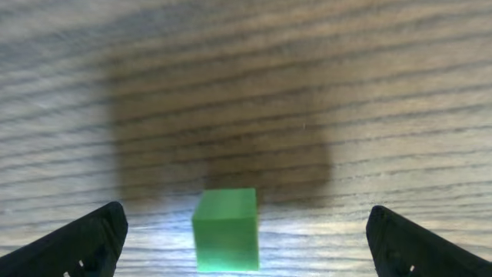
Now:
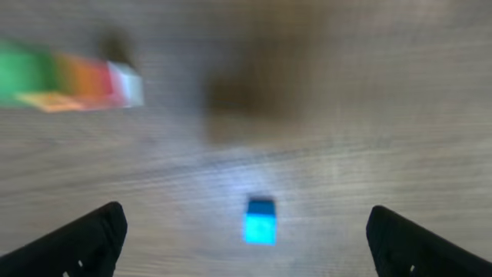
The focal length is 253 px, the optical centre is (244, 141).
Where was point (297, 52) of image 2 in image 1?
out of view
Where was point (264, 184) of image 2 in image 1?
out of view
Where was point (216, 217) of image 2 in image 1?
out of view
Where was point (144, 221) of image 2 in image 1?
out of view
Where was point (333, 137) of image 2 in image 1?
out of view
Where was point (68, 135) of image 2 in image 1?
out of view
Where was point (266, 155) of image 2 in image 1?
out of view
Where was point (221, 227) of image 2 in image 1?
out of view
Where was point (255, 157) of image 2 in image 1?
out of view
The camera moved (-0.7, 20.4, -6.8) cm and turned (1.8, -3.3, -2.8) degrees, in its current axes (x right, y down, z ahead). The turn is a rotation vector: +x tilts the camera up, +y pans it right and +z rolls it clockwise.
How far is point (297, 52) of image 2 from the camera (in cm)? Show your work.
In image 1: out of view, so can't triangulate
Depth by eye ≈ 21.0 cm
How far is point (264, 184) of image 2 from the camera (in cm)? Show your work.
In image 1: out of view, so can't triangulate
Depth by eye ≈ 23.3 cm
